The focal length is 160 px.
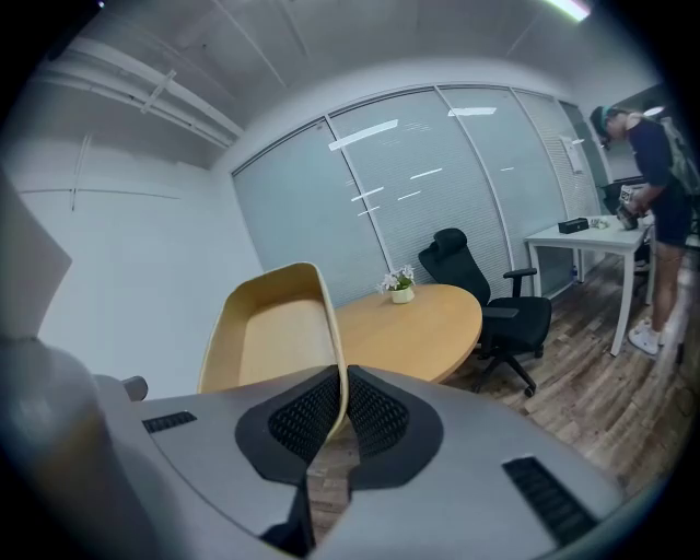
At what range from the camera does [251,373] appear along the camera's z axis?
0.133 m

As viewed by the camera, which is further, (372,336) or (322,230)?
(322,230)

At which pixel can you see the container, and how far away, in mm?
[275, 340], 149 mm

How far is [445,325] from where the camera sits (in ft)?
1.675

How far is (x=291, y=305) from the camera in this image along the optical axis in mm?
170

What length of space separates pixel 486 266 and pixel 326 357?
1522 mm

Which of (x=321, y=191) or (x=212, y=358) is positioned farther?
(x=321, y=191)

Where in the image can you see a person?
(654, 186)

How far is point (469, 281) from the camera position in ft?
3.155

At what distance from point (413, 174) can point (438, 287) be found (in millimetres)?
851

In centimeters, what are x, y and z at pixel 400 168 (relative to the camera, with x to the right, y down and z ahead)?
(37.6, -84.2, 105.8)

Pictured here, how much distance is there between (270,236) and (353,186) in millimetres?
786

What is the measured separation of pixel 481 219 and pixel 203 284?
2.148 metres

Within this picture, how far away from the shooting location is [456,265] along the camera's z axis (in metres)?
0.973

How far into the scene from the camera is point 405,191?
3.587ft

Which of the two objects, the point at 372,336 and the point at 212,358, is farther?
the point at 372,336

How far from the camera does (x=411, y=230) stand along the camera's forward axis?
45.20 inches

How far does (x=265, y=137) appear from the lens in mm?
1065

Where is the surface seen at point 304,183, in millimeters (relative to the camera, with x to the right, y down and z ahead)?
(-358, -779, 1160)
